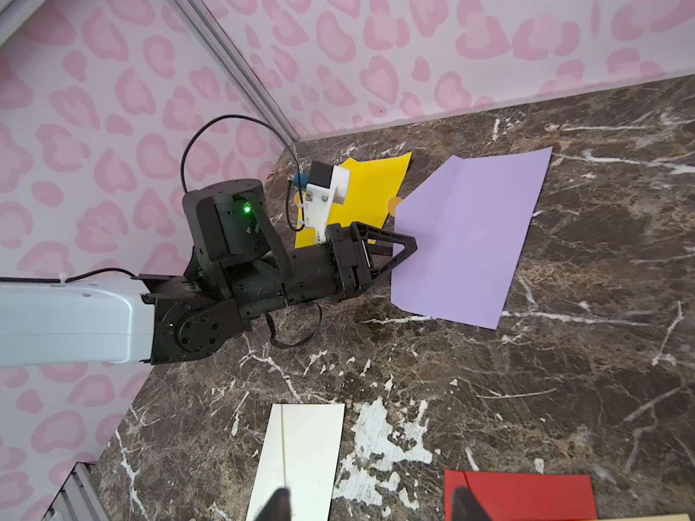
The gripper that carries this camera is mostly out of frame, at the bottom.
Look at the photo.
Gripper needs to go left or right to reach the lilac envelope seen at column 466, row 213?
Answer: Right.
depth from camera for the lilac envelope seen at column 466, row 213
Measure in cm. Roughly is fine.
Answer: 43 centimeters.
